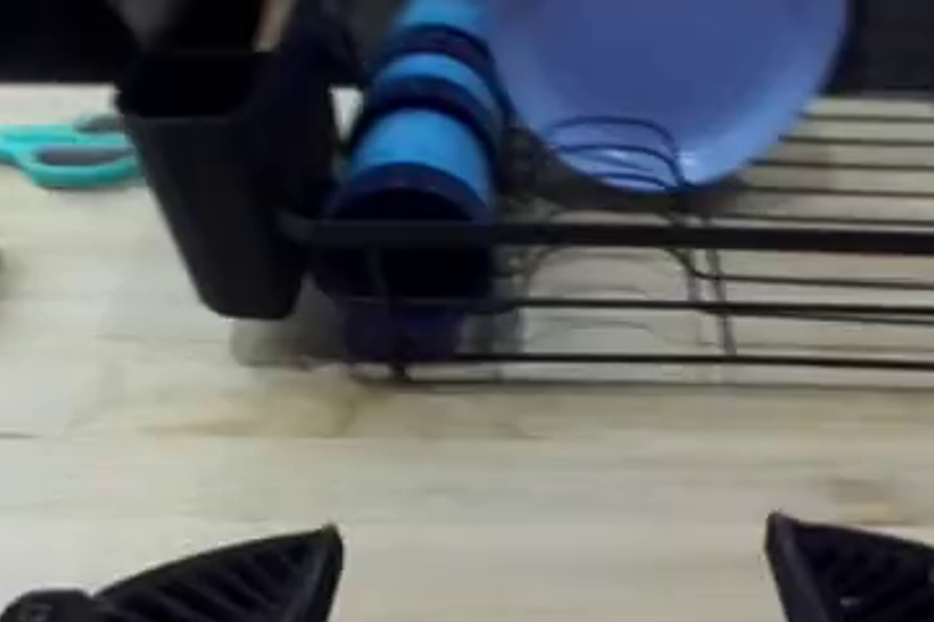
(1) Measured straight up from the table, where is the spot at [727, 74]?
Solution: Approximately 6.9 centimetres.
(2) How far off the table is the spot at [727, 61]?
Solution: Approximately 7.5 centimetres.
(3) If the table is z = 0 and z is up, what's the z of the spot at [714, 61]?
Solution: Approximately 7.5 centimetres.
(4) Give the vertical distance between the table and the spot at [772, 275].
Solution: Approximately 0.0 centimetres.
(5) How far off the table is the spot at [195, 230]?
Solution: Approximately 8.1 centimetres.
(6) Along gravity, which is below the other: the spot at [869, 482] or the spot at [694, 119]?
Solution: The spot at [869, 482].
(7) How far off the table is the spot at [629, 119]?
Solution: Approximately 4.9 centimetres.
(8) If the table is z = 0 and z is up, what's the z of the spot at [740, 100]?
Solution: Approximately 5.8 centimetres.
